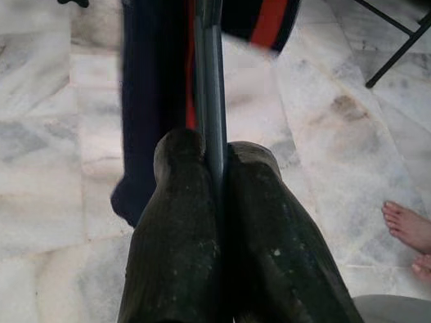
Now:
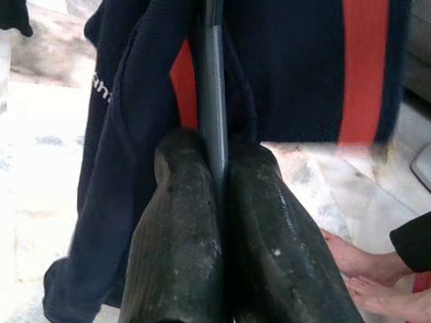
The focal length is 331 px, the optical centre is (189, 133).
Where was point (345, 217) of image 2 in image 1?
[420, 191]
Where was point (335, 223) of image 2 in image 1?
[408, 197]
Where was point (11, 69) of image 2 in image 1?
[72, 42]
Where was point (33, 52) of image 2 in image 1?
[91, 23]
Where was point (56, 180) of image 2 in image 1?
[117, 148]
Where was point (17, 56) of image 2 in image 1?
[76, 28]
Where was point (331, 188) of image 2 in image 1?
[405, 159]
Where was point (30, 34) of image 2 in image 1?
[87, 5]
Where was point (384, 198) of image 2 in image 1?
out of view
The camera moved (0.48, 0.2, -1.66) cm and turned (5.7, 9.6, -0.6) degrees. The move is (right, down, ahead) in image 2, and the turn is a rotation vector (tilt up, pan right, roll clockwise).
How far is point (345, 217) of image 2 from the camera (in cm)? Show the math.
Same point in image 1: (420, 191)
Lens distortion: small
Without the rotation = (420, 191) rotated by (-5.7, -9.6, 0.6) degrees = (349, 221)
Parallax in x = 349 - 345 = 4 px, too small to triangulate
Estimated depth: about 102.6 cm
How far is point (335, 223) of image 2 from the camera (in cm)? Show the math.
Same point in image 1: (408, 197)
Lens distortion: small
Without the rotation = (408, 197) rotated by (-5.7, -9.6, 0.6) degrees = (339, 227)
Parallax in x = 339 - 335 = 4 px, too small to triangulate
Estimated depth: about 100.5 cm
